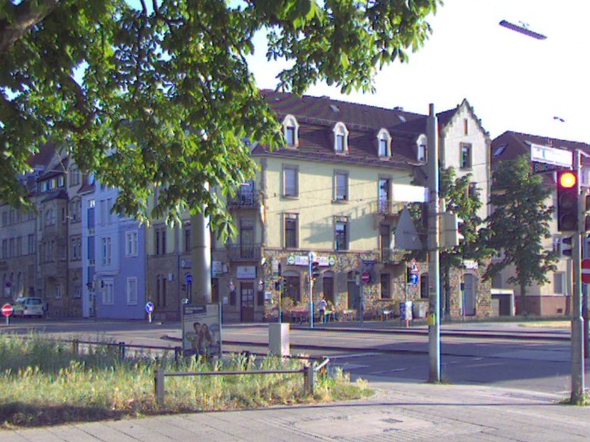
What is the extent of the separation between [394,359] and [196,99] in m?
9.34

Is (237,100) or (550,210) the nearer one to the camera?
(237,100)

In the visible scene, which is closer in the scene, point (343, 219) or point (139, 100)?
point (139, 100)

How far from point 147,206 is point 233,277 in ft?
145

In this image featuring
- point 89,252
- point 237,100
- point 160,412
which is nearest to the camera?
point 160,412

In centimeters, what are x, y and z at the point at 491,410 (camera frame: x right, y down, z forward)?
(223, 208, 912)

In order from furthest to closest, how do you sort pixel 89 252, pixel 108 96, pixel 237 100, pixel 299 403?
pixel 89 252, pixel 108 96, pixel 237 100, pixel 299 403

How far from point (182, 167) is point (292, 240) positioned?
149 feet

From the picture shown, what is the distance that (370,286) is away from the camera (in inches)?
2410

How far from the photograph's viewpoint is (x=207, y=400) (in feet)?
29.3

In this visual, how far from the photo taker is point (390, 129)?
214 feet

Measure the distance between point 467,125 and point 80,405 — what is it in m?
63.3

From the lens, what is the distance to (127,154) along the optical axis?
12234 millimetres

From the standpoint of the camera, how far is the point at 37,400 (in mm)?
8012

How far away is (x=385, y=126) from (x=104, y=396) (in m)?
58.1

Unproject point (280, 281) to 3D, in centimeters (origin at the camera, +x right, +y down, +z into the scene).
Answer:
(-122, 477, 6515)

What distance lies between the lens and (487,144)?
80.0 metres

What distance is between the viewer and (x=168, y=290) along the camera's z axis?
6175cm

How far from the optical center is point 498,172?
52.5 meters

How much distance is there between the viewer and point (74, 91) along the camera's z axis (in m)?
11.0

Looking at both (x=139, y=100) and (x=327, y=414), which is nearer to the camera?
(x=327, y=414)

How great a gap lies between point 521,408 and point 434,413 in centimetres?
132

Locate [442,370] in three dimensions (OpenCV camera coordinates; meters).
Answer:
(2.88, 2.82, 15.71)
